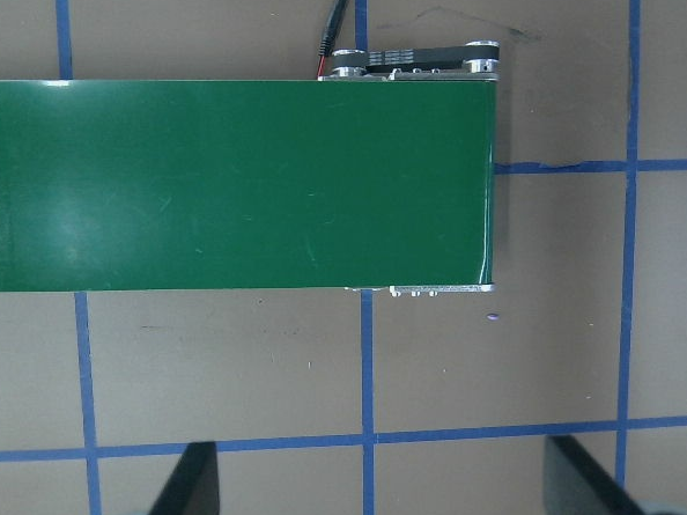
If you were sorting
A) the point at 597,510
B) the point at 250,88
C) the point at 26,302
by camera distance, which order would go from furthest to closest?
1. the point at 26,302
2. the point at 250,88
3. the point at 597,510

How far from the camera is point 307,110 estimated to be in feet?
1.250

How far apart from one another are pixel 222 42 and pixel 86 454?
0.376 meters

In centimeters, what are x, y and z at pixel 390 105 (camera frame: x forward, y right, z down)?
(38.4, 3.4, -10.9)

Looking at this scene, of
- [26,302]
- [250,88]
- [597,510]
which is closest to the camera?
[597,510]

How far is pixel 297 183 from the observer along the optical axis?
387mm

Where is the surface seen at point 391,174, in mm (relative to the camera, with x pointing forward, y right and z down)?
(391, 35, -61)

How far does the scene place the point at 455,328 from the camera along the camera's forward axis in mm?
482

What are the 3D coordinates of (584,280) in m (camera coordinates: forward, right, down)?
(0.485, 0.218, 0.021)

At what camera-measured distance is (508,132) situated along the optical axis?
46.4cm

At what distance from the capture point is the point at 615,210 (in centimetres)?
47.9

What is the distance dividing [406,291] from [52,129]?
279mm

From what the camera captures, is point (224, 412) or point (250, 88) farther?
point (224, 412)

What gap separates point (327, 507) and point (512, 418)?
0.189 metres

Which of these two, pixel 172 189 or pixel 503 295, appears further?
pixel 503 295

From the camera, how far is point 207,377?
472mm

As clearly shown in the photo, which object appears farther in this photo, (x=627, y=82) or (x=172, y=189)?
(x=627, y=82)

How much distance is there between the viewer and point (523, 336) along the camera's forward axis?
488 millimetres

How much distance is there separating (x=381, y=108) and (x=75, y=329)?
12.47 inches

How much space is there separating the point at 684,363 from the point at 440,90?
1.157ft

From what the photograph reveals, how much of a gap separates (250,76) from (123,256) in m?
0.179

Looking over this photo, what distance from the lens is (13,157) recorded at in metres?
0.372

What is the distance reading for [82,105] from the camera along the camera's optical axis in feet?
1.217
